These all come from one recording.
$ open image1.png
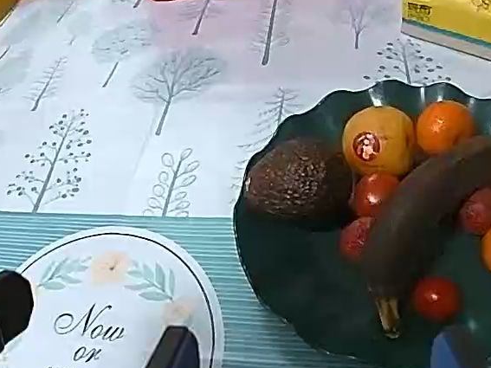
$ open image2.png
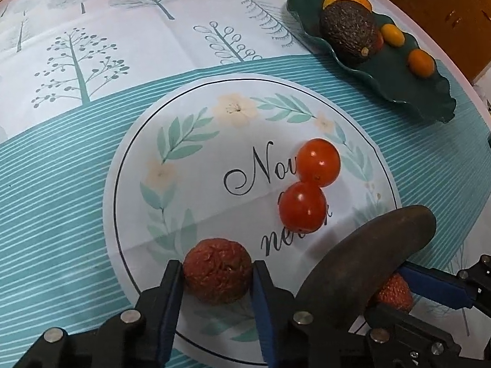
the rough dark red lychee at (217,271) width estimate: 3.0 cm
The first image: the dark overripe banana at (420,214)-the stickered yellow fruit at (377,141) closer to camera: the dark overripe banana
